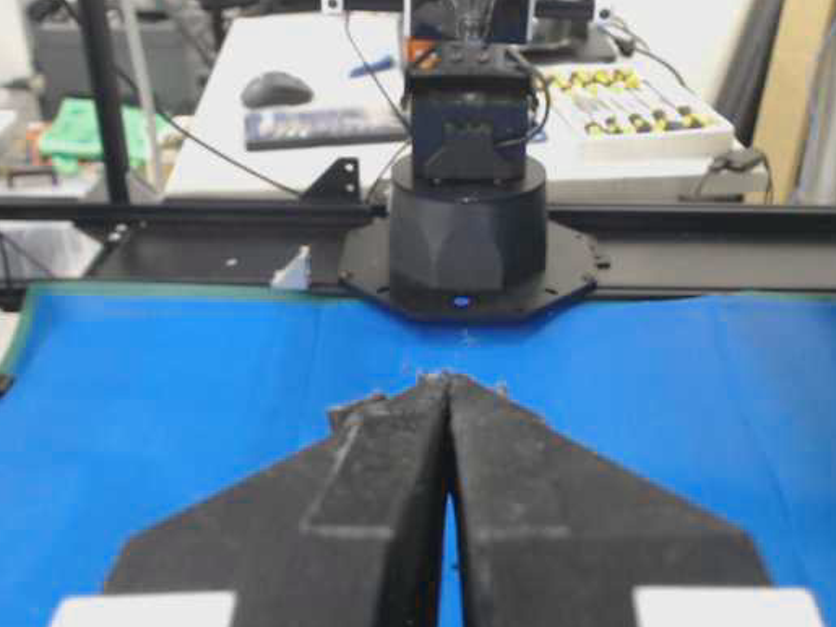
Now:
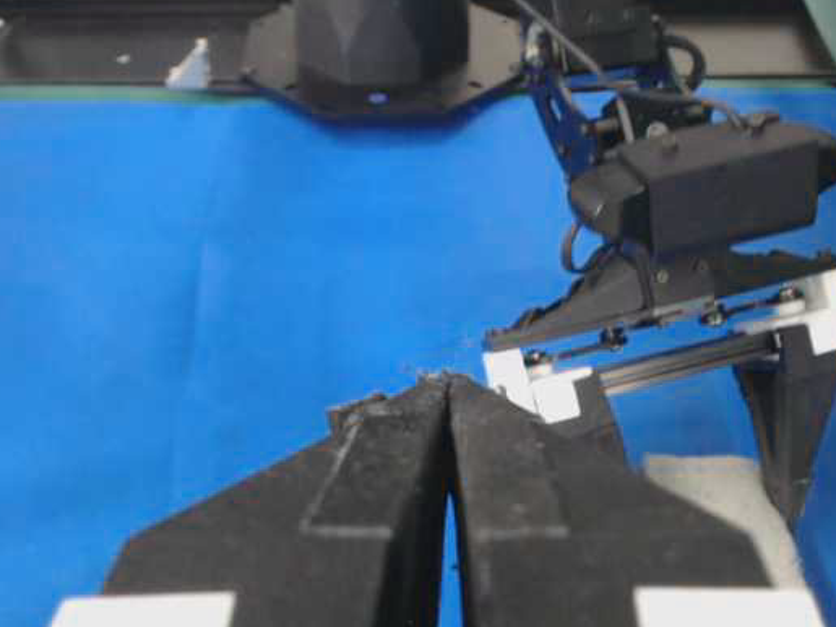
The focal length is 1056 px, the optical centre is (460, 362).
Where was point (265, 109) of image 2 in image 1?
[358, 309]
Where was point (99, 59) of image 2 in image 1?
[210, 262]
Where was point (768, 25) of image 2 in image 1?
[823, 244]
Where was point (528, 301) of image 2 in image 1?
hidden
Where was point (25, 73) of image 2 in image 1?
[142, 272]
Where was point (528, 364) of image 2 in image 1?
hidden
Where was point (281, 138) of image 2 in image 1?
[372, 335]
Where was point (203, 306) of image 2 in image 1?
hidden
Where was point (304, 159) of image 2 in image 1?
[392, 354]
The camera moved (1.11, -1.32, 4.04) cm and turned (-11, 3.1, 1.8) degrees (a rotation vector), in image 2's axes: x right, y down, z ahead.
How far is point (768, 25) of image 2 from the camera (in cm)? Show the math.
In image 1: (823, 244)
Lens distortion: small
With the camera's turn undone = (823, 244) rotated by (11, -3.1, -1.8) degrees = (767, 25)
Disparity in x = 767 - 768 = -1 px, too small to triangulate
Depth ≈ 85.7 cm
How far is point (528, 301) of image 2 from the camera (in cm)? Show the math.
In image 1: hidden, so can't triangulate
Depth ≈ 57.9 cm
